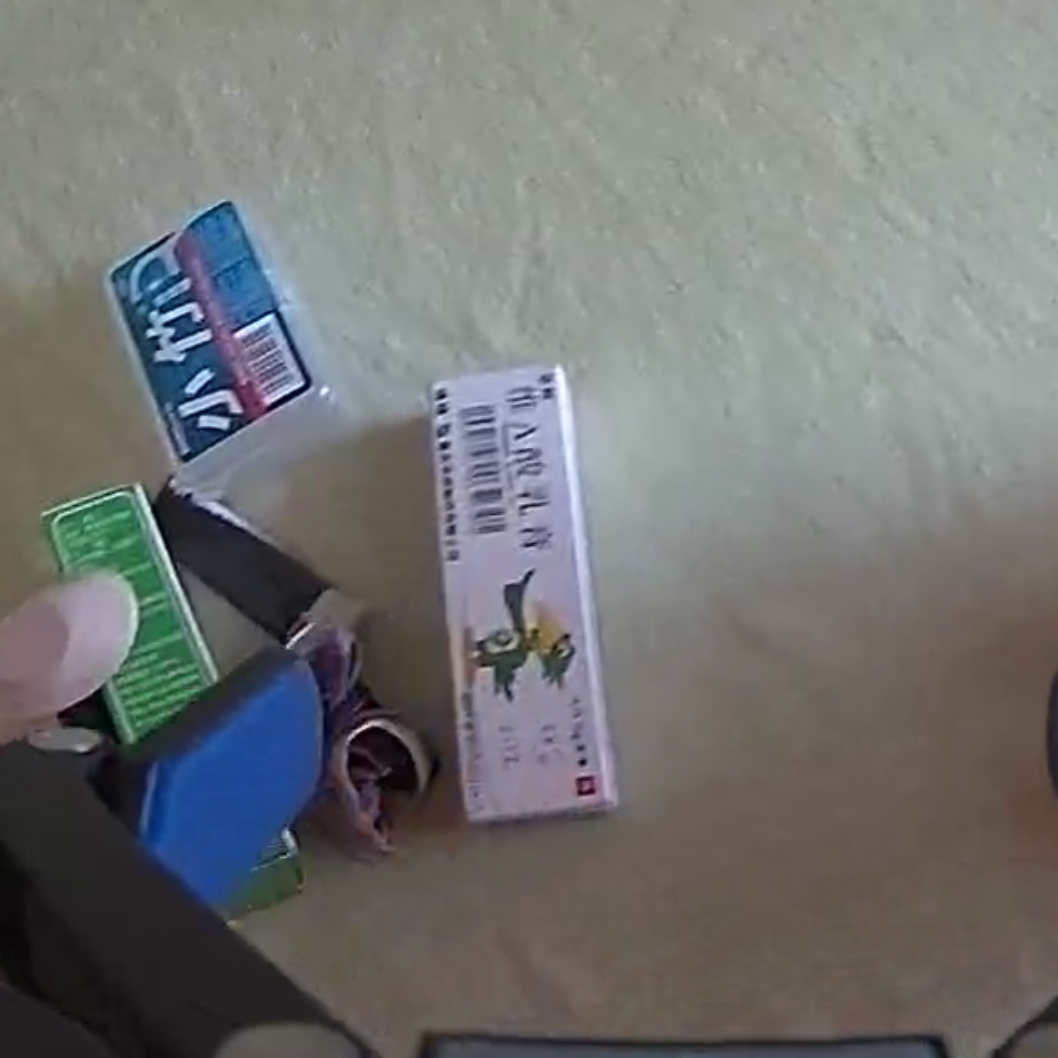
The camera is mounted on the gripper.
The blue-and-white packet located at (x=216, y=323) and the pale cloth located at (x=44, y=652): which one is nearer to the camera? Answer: The pale cloth
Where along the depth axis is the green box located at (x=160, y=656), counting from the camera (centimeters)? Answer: Approx. 34 cm
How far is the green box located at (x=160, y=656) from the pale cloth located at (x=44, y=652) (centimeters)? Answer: Approx. 3 cm
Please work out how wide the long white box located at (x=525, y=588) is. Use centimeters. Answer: Approx. 4 cm
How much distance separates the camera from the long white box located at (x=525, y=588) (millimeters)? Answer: Approx. 361 mm
